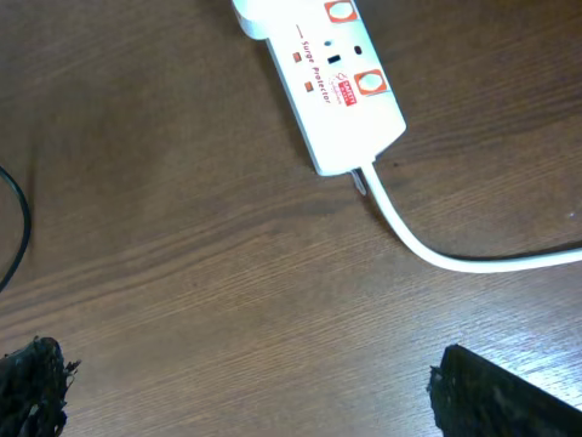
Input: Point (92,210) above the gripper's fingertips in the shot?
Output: Yes.
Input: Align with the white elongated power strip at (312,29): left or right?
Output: Right.
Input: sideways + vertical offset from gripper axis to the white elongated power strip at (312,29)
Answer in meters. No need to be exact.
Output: 0.04 meters to the right / 0.08 meters up.
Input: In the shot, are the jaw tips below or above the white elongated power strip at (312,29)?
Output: Below.
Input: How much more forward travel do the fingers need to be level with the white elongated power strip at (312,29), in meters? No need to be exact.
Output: ~0.22 meters.
